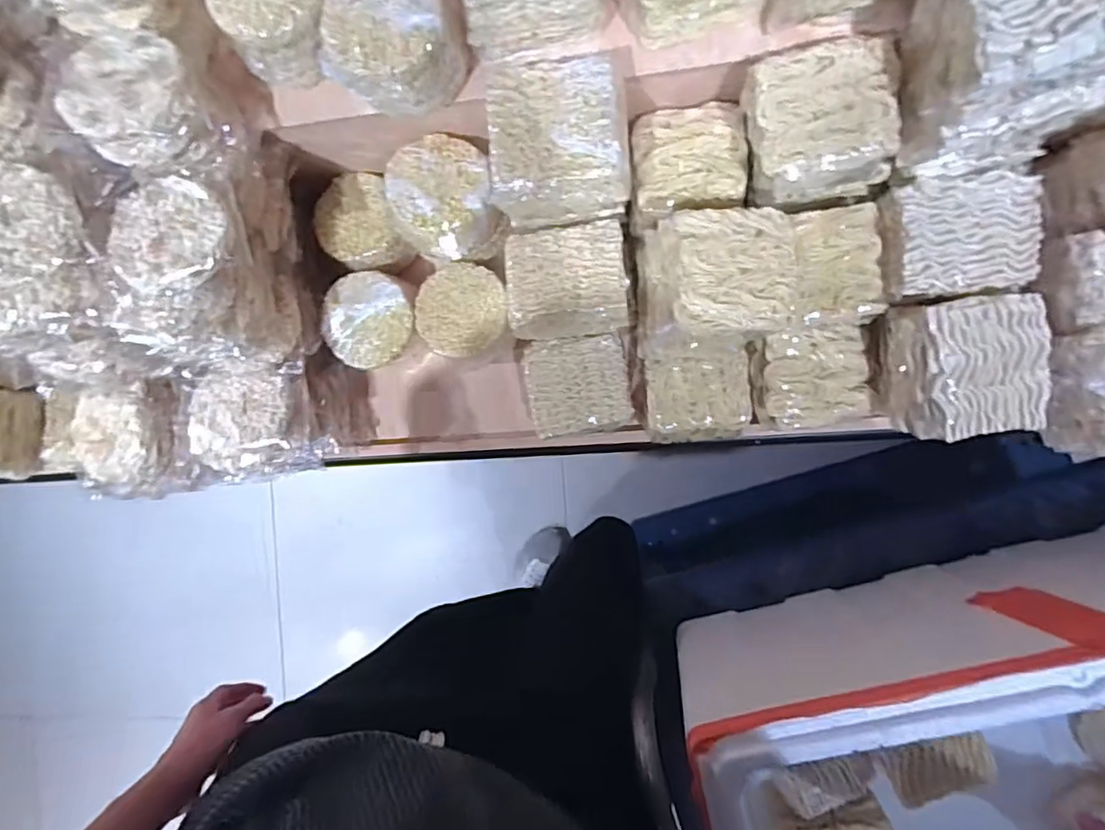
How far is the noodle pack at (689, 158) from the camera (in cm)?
61.2
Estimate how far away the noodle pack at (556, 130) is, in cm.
57.7
